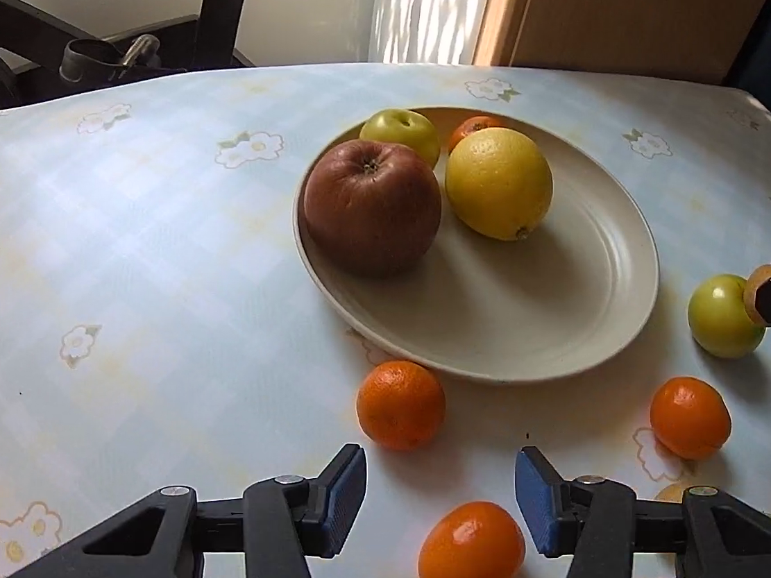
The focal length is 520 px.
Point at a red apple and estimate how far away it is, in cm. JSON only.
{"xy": [372, 209], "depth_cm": 21.6}
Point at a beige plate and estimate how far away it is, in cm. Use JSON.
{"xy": [518, 309], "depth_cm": 26.3}
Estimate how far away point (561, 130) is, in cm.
37.4
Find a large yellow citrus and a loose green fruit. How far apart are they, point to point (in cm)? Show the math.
Large yellow citrus: pixel (498, 182), depth ≈ 24.3 cm
Loose green fruit: pixel (722, 316), depth ≈ 25.0 cm
Offset across the image ≈ 13.8 cm
Depth offset = 25.0 − 24.3 = 0.7 cm
Distance = √(offset across the image² + depth offset²) = √(13.8² + 0.7²) = 13.8 cm
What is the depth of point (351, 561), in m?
0.187
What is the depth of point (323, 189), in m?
0.219
